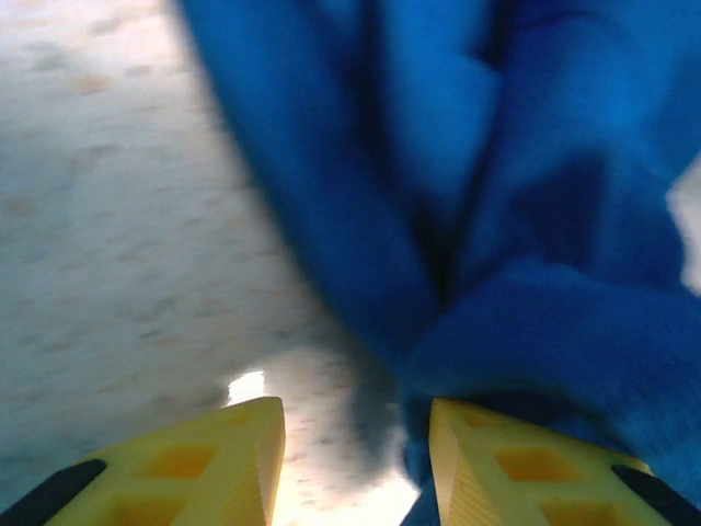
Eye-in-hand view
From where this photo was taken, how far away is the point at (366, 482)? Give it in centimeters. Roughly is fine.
13 cm.
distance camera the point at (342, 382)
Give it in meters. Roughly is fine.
0.12 m.
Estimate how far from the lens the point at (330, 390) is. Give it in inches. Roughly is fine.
5 in.
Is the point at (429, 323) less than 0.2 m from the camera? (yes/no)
Yes.
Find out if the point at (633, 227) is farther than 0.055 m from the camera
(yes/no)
Yes.
